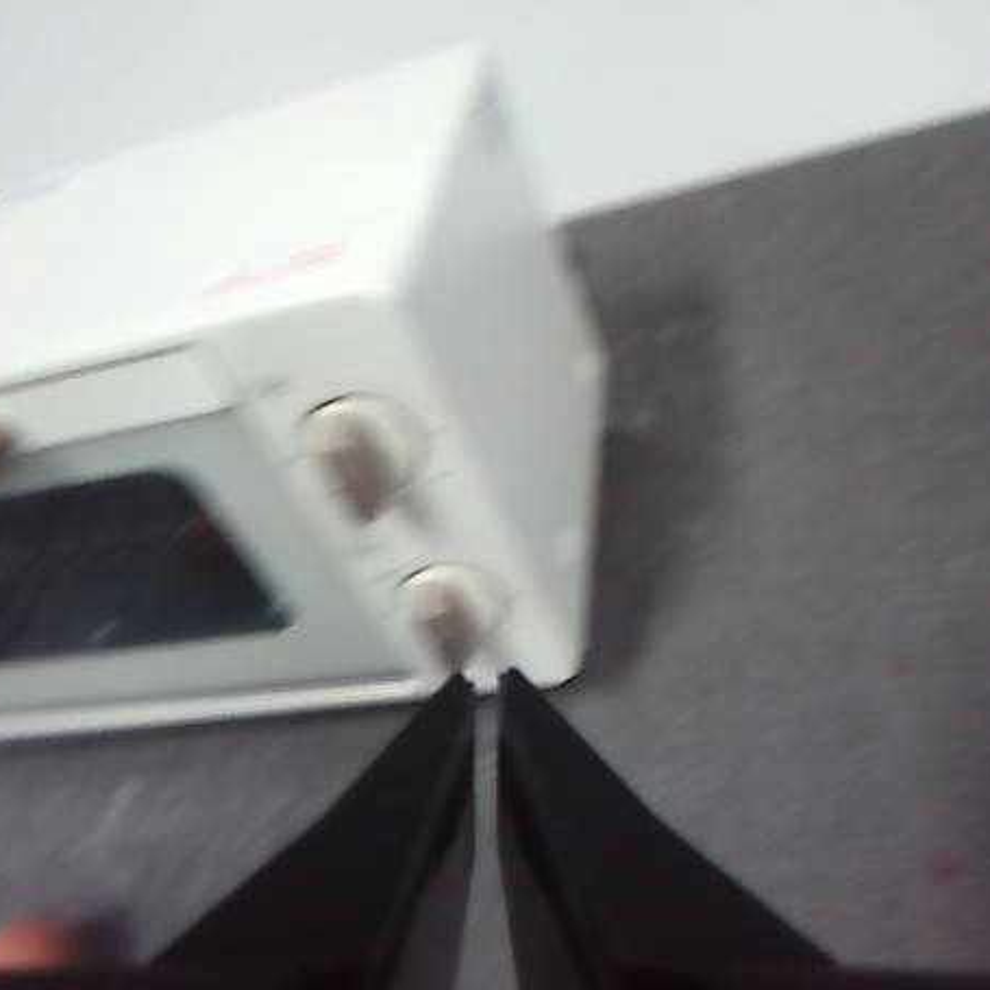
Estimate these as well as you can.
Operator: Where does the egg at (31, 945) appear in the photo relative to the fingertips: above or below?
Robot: below
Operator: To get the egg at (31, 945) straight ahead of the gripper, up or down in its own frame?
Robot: down
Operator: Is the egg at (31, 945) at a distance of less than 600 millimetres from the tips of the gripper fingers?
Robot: yes
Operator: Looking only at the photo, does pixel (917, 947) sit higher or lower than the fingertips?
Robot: lower
